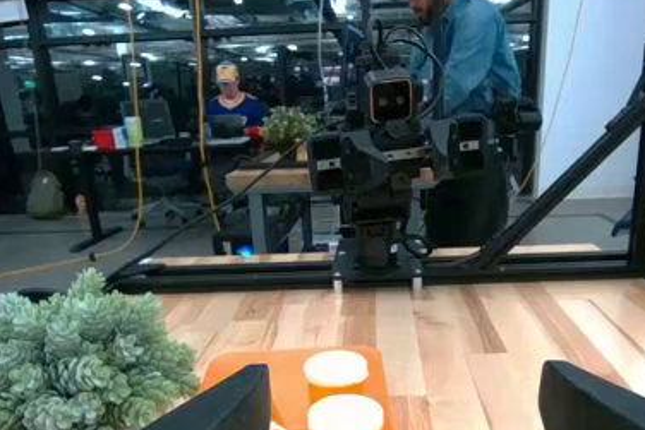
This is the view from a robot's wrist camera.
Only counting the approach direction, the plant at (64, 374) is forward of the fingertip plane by 17.7 centimeters.
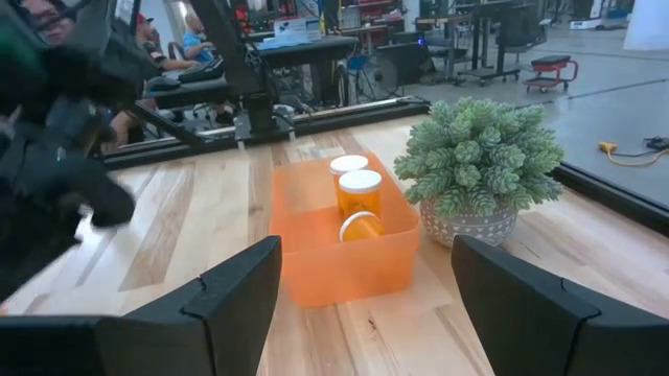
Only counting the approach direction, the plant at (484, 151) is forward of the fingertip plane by 18.7 centimeters.
